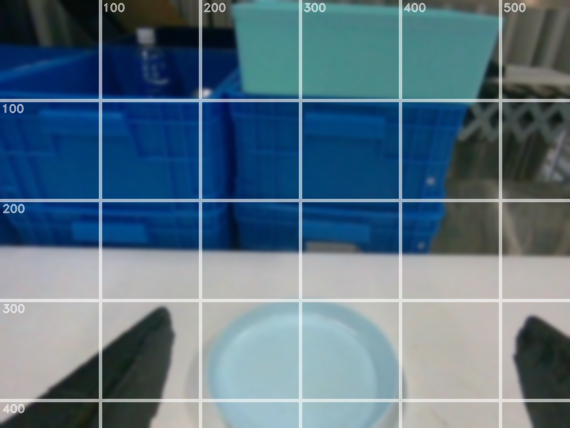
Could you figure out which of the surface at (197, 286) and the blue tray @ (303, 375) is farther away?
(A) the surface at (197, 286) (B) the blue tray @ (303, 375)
(A)
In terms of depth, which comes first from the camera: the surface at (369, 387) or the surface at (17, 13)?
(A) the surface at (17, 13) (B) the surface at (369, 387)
(B)
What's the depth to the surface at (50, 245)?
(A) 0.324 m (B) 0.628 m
(B)
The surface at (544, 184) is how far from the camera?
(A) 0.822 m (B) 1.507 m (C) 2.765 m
(B)
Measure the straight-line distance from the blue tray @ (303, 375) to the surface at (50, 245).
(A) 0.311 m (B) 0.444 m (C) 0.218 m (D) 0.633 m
(B)
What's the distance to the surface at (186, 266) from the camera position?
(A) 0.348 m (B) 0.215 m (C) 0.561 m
(C)
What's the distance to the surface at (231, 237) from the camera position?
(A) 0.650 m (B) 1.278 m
(A)
